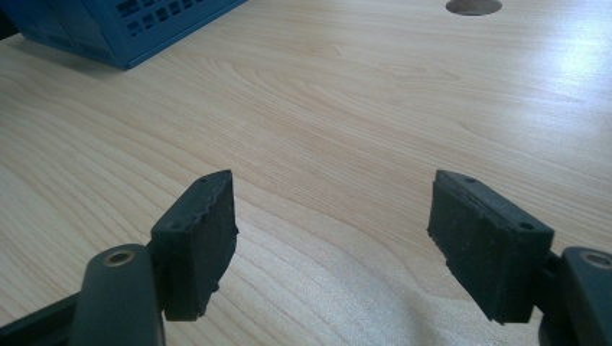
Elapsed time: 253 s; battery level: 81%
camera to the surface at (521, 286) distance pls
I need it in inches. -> 2.7in.
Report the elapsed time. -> 253 s
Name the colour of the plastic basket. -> blue
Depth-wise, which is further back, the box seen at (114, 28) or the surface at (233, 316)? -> The box seen at (114, 28).
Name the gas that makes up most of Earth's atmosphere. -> nitrogen
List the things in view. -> table, plastic basket, gripper fingers, round hole
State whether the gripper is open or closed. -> open
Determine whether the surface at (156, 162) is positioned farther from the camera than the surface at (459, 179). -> Yep.
